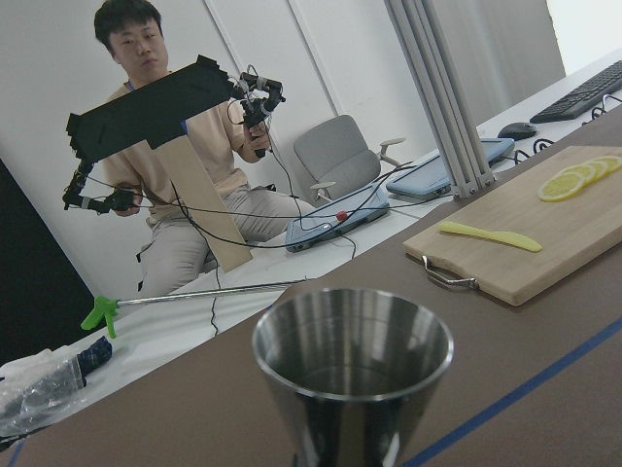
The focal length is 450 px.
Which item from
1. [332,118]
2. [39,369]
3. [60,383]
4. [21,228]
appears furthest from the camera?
[332,118]

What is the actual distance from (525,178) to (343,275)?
31.4cm

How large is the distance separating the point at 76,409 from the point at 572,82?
1741 millimetres

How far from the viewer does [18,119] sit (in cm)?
215.2

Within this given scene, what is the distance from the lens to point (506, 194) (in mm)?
667

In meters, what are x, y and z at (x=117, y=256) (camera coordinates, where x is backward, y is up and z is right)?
(-2.418, -0.109, -1.039)

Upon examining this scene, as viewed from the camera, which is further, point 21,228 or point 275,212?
point 21,228

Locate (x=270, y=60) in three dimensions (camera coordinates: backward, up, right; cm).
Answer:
(-252.7, 97.9, -22.8)

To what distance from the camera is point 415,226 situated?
74.1 cm

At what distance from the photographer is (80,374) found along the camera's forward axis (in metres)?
0.93

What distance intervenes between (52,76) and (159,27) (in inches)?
39.35

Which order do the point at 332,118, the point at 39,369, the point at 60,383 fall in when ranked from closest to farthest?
the point at 60,383 < the point at 39,369 < the point at 332,118

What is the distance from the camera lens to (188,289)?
132.2 centimetres

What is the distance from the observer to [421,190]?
113.7 centimetres

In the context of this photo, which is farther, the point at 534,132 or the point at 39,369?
the point at 534,132

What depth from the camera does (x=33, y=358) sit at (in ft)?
3.93

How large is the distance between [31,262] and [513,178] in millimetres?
2280

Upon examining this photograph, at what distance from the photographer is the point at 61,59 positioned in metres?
2.16

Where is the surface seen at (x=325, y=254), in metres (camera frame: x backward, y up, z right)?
(-1.105, -0.045, 0.033)

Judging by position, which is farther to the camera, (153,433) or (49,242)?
(49,242)

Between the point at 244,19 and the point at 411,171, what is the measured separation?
1628 millimetres

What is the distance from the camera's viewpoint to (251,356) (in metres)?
0.60

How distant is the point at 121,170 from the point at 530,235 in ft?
4.88
